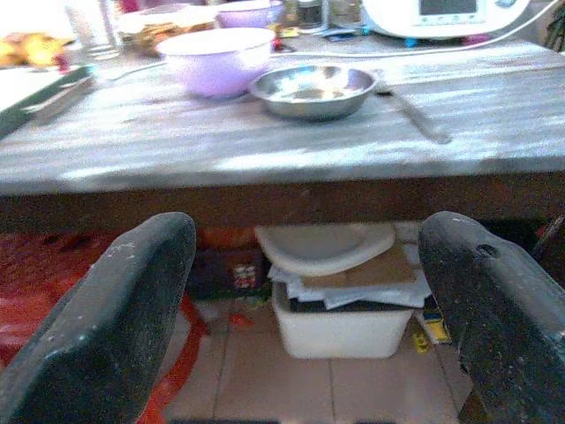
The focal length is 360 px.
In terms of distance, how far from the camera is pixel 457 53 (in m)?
0.56

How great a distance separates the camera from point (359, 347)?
87.8 centimetres

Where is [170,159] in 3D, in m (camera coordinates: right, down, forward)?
(-0.103, -0.045, 0.325)

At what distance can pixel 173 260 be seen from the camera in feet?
0.28

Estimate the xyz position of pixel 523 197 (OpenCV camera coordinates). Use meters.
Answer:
(0.220, -0.011, 0.329)

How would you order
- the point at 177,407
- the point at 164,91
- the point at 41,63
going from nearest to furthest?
the point at 164,91 < the point at 41,63 < the point at 177,407

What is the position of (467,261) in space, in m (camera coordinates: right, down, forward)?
(0.040, 0.011, 0.078)

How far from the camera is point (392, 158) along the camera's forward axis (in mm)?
304

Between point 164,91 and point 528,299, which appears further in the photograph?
point 164,91

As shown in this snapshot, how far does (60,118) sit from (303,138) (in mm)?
300

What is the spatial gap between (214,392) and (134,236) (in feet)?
2.99

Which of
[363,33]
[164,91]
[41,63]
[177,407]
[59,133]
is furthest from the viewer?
[177,407]

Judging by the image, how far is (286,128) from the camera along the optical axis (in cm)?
36.2

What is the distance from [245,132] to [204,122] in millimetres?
58

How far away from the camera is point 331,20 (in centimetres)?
79.4

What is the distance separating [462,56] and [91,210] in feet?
1.81

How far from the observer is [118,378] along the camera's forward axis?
62 mm

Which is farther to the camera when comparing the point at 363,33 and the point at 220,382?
the point at 220,382

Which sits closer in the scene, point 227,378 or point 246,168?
point 246,168

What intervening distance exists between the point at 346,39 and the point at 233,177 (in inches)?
20.03

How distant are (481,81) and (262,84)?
0.903 ft

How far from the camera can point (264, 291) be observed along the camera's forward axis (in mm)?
1030

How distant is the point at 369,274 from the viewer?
0.79 meters
